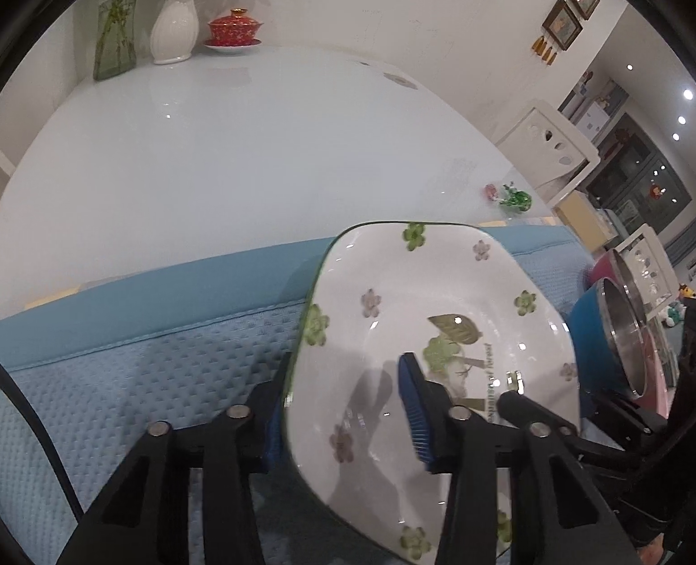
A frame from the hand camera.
1. please estimate depth for the spot at pixel 217,159
[mm]
180 millimeters.
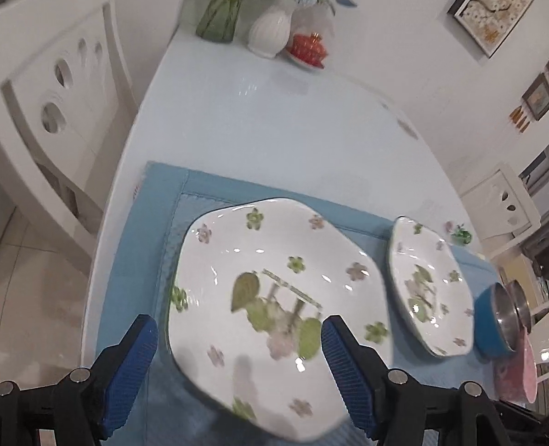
2. please estimate depth for the spot at pixel 311,337
[mm]
208 millimeters.
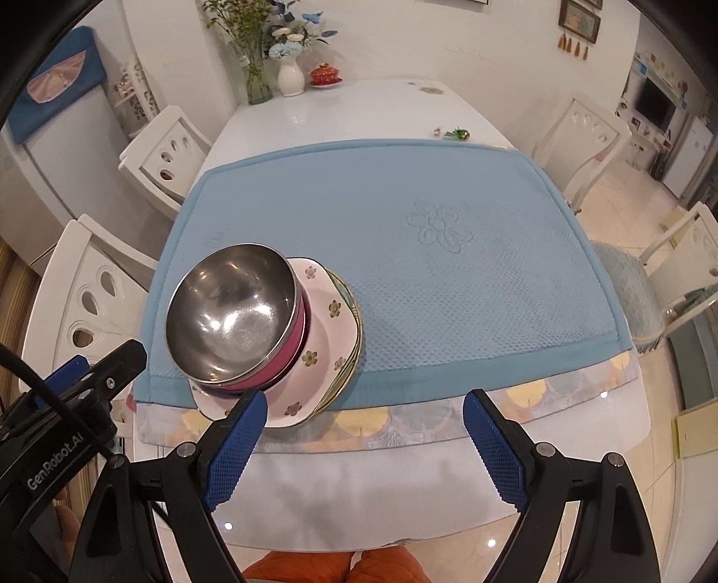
3. please estimate depth for the spot at pixel 320,233
[mm]
353 millimeters.
